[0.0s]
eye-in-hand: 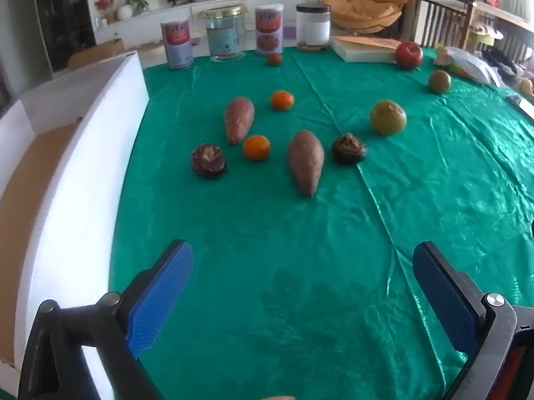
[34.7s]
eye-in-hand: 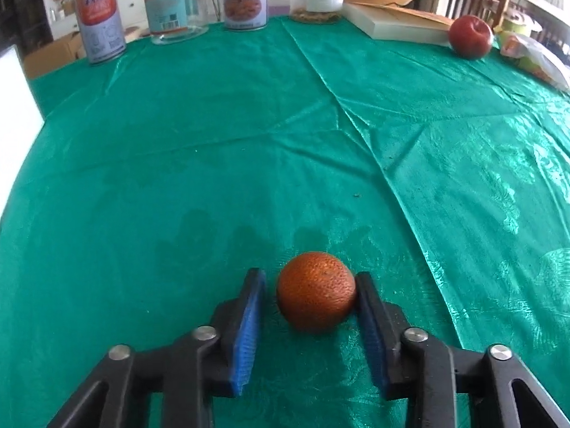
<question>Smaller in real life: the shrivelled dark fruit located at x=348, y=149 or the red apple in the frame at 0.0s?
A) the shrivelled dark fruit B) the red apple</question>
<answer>A) the shrivelled dark fruit</answer>
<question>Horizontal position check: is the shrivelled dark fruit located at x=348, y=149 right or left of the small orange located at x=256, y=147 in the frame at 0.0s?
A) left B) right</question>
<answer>B) right</answer>
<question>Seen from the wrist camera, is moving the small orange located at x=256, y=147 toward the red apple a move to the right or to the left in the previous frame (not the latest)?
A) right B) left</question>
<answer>A) right</answer>
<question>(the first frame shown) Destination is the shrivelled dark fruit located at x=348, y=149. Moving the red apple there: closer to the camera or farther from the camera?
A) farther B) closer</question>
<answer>B) closer</answer>
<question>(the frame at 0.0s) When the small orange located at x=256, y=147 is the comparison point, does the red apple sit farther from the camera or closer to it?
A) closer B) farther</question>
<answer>B) farther</answer>
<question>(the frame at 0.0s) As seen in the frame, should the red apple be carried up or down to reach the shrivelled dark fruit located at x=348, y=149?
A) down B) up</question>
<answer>A) down</answer>
